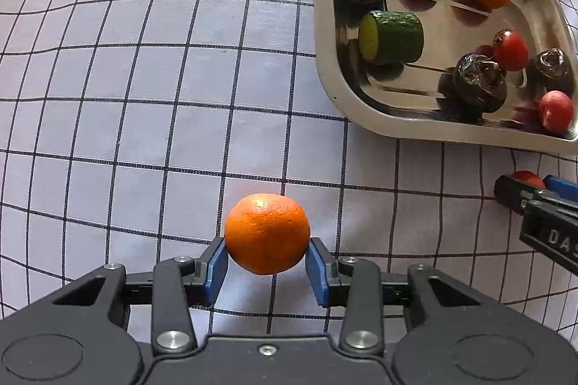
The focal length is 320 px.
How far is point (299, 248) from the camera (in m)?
0.144
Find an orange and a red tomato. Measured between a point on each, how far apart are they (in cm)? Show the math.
Orange: pixel (267, 227), depth ~ 13.9 cm
Red tomato: pixel (510, 52), depth ~ 18.3 cm
Gap in the image plane ~ 22.2 cm
Depth gap = 18.3 - 13.9 = 4.4 cm
Distance = sqrt(gap in the image plane**2 + depth gap**2) = sqrt(22.2**2 + 4.4**2) = 22.6 cm
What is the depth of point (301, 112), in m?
0.194
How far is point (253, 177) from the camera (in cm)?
18.9
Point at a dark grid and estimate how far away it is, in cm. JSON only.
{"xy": [360, 203], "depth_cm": 19.0}
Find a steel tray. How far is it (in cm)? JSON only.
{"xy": [391, 100], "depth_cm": 19.9}
